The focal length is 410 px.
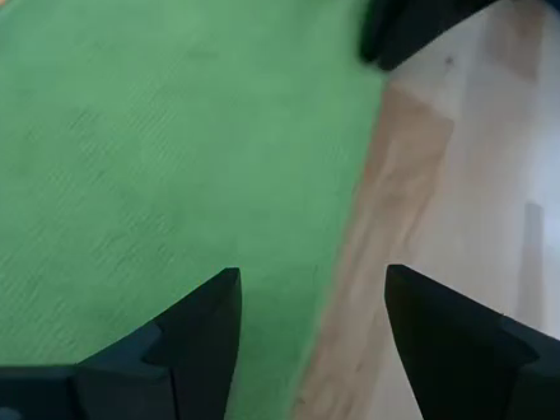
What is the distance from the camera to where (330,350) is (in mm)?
126

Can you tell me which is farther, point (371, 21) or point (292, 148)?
point (371, 21)

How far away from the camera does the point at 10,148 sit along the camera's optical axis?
4.99 inches

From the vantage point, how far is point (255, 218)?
5.55 inches

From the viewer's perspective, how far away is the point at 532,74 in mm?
259

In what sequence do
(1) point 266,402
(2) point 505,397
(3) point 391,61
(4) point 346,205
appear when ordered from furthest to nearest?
(3) point 391,61 → (4) point 346,205 → (1) point 266,402 → (2) point 505,397

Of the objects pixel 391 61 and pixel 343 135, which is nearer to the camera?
pixel 343 135

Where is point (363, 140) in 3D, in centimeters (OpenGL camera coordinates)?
(3.6, 3.0, -17.8)

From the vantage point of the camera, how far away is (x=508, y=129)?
0.219 m

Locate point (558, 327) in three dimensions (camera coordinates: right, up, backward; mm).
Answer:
(106, -45, -158)

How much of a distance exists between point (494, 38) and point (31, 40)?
0.868ft

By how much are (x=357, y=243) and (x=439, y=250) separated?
0.116 ft

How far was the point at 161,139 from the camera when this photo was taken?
14.6 cm

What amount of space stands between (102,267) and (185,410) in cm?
6.8

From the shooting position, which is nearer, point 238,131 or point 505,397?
point 505,397

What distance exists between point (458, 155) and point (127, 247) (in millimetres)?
153

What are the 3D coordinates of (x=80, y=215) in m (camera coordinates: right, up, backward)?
(-0.060, -0.002, -0.123)

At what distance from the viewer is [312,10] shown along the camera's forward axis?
0.216m

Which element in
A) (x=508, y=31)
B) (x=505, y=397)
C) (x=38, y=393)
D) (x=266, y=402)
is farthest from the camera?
(x=508, y=31)

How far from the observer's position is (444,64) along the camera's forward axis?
23.5 cm

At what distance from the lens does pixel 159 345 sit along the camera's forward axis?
0.064 meters

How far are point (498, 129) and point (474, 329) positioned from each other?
179 millimetres

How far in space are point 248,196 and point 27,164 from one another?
7.1 centimetres
